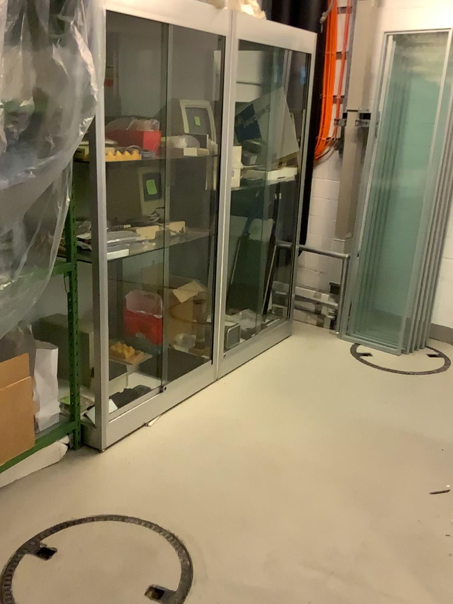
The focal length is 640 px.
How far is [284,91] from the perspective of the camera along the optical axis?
4202mm

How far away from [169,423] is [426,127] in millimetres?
2443

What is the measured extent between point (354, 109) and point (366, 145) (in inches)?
17.4

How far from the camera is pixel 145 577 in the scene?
2.19 meters

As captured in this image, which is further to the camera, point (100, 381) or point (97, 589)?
point (100, 381)

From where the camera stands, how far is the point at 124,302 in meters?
3.59

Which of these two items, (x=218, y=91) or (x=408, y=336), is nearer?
(x=218, y=91)

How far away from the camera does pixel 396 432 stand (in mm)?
3253

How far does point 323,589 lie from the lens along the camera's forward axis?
85.3 inches

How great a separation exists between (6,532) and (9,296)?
2.87 ft

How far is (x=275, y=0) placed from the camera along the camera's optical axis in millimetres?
4543

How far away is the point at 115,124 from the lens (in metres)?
2.96

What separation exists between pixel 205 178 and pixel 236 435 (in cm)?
146

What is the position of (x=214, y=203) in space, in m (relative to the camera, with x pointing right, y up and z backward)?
(-0.07, 0.57, -3.71)

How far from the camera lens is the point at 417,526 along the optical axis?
2.51m

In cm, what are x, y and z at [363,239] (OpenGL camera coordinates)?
(98, 45, -462)

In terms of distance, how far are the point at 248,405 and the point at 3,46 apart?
214cm

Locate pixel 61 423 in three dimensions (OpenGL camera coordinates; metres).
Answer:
(-0.74, -0.54, -2.89)

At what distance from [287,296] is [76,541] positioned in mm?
2976

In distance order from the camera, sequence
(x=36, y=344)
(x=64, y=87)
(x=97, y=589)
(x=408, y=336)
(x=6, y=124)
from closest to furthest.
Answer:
(x=97, y=589), (x=6, y=124), (x=64, y=87), (x=36, y=344), (x=408, y=336)

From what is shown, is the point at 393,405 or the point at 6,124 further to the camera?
the point at 393,405

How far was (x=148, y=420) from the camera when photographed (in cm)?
326

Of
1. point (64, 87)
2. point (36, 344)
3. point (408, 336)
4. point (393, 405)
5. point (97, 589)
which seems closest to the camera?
point (97, 589)
